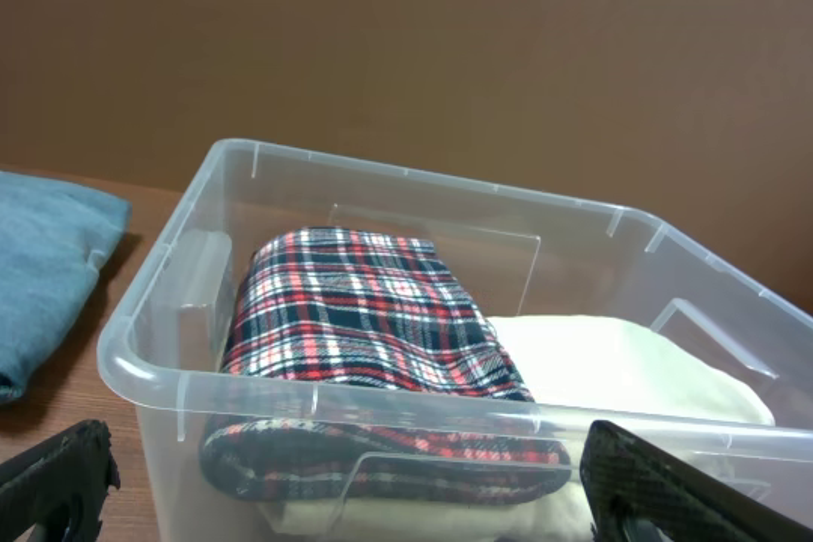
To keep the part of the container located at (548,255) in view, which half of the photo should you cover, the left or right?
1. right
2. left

2

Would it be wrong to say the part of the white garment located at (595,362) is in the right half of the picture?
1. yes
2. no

2

